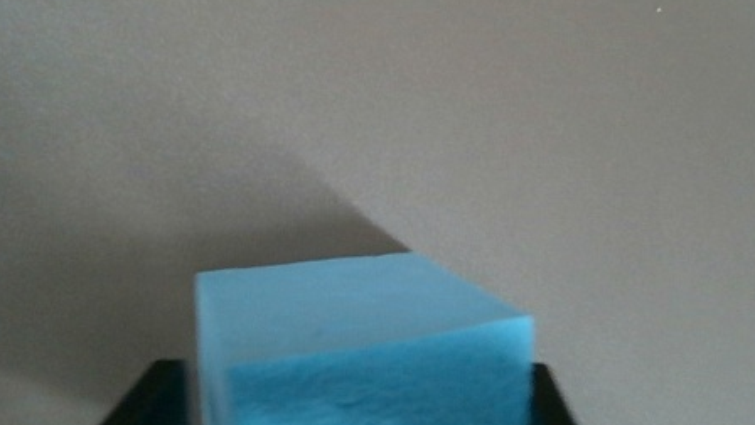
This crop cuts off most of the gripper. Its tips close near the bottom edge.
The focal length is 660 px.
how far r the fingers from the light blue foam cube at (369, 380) Measured at the fingertips, my distance to the light blue foam cube at (369, 380) is 5.8 centimetres.
